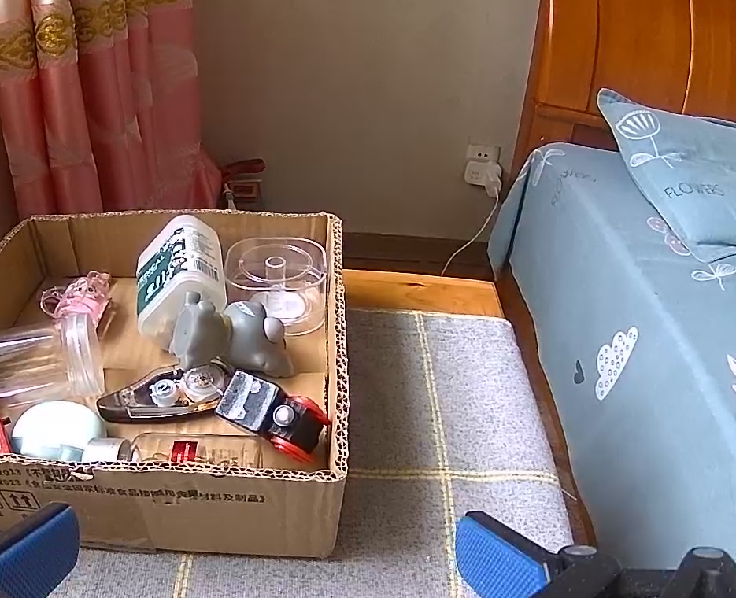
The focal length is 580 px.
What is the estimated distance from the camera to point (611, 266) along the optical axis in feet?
2.822

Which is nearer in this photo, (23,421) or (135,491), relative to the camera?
(135,491)

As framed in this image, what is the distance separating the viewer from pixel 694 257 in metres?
0.867

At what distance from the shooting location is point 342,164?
1385mm

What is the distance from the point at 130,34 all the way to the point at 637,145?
91.7 centimetres

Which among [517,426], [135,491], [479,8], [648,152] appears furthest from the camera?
[479,8]

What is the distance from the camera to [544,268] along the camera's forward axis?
1.099 metres

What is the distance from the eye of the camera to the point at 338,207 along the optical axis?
4.764 ft

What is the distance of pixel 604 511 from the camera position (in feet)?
2.529

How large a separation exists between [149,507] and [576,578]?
8.67 inches

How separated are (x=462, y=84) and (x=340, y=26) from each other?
0.305m

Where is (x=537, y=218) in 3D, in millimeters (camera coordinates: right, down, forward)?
(345, -168, 1152)

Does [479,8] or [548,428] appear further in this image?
[479,8]

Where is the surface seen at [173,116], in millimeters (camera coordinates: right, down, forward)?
(-322, -323, 941)

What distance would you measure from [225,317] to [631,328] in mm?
644

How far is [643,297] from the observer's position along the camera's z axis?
0.770 meters

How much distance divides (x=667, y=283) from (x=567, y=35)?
57.8 cm

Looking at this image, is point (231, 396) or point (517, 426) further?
point (517, 426)

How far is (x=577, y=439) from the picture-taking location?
35.27 inches

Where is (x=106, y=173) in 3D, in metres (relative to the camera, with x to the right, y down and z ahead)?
(-0.344, -0.178, 0.724)

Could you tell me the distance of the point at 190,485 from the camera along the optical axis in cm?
23.8

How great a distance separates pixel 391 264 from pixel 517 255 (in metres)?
0.356

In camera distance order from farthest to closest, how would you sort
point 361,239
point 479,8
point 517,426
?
point 361,239 > point 479,8 > point 517,426
